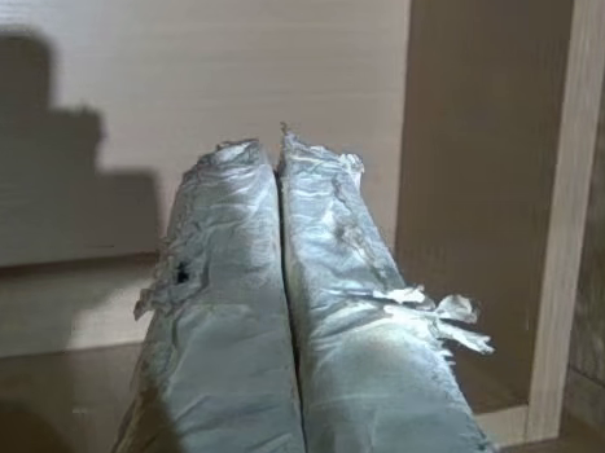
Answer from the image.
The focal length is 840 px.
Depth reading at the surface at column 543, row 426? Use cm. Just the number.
39.2
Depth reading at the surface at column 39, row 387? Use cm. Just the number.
37.8
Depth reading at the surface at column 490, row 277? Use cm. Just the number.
40.2
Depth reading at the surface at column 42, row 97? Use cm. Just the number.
37.5
